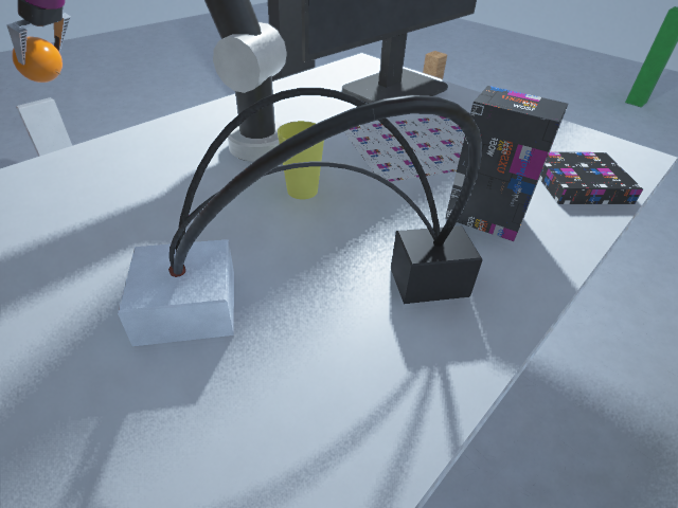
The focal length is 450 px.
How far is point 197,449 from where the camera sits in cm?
39.8

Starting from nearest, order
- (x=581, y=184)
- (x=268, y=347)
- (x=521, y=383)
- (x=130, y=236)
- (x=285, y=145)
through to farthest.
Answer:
(x=285, y=145)
(x=268, y=347)
(x=130, y=236)
(x=581, y=184)
(x=521, y=383)

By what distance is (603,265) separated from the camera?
6.707ft

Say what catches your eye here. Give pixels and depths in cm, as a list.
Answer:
- box (506, 159): 57.2 cm
- monitor (373, 24): 88.6 cm

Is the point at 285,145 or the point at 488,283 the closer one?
the point at 285,145

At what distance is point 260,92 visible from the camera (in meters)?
0.72

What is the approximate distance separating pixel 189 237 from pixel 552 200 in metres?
0.60

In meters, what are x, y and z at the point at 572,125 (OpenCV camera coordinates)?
(0.491, -0.271, 0.936)

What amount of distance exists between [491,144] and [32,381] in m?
0.58

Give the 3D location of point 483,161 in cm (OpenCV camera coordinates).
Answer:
(19.2, -12.3, 58.9)

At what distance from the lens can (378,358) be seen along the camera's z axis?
47.8 centimetres

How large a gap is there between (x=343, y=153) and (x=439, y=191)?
0.19 metres

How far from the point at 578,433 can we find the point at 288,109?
4.374 ft

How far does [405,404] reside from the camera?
0.44m

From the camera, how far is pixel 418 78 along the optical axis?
1080 millimetres

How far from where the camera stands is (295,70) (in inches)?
90.81

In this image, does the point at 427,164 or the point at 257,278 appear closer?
the point at 257,278

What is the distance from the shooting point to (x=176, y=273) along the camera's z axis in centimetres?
46.9
